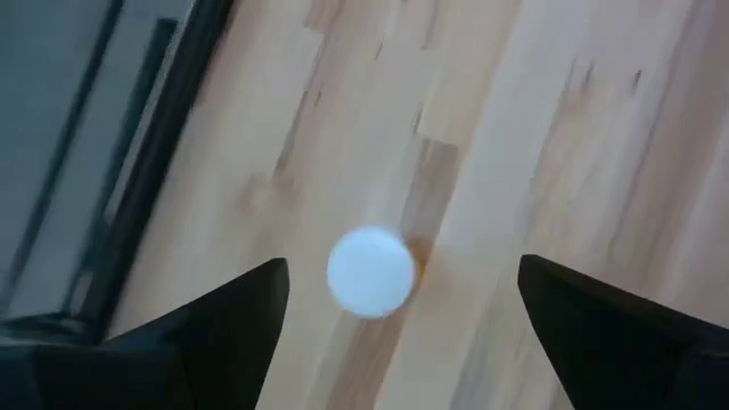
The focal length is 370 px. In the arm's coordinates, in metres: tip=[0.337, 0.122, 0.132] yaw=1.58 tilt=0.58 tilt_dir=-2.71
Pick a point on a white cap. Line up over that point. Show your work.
White cap: at (370, 269)
Spot straight below the gripper: (439, 272)
Offset right in the image ≈ -0.028 m
Offset up in the image ≈ 0.002 m
Image right, in the arm's axes = (cos(yaw), sin(yaw)) = (cos(1.58), sin(1.58)) = (-0.009, 1.000)
Image up, in the arm's axes = (-sin(yaw), cos(yaw)) = (-1.000, -0.009)
Move = offset right × image right + offset up × image up = -0.028 × (-0.009, 1.000) + 0.002 × (-1.000, -0.009) = (-0.002, -0.028) m
Target = tip + move = (0.337, 0.122) + (-0.002, -0.028) = (0.335, 0.094) m
Distance to move = √((-0.002)² + (-0.028)²) = 0.028 m
Lined up before moving (within 0.02 m)? 0.028 ≥ 0.02, so no
